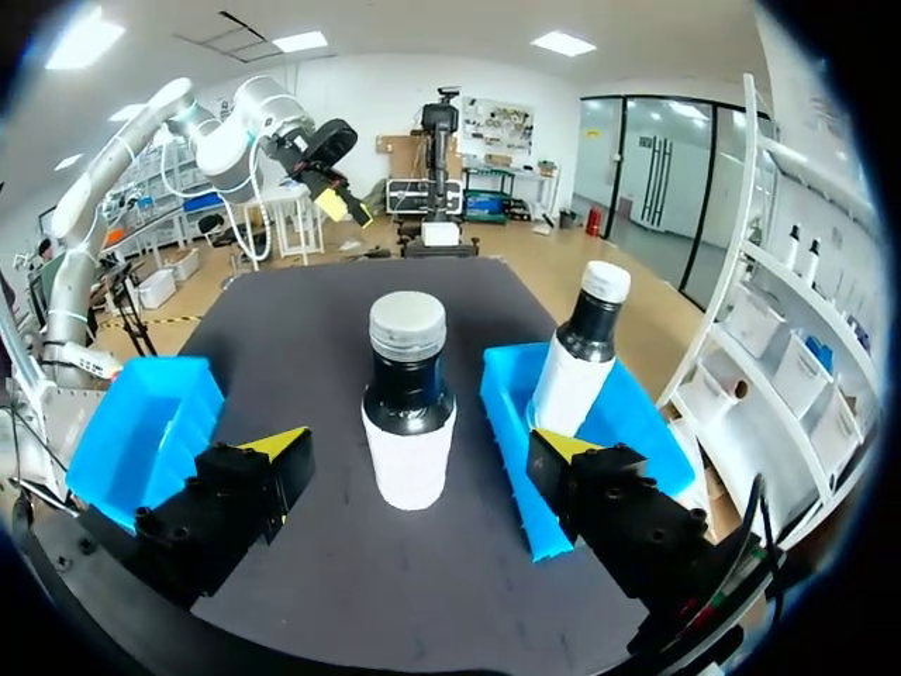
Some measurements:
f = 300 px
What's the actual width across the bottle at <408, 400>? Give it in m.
0.056m
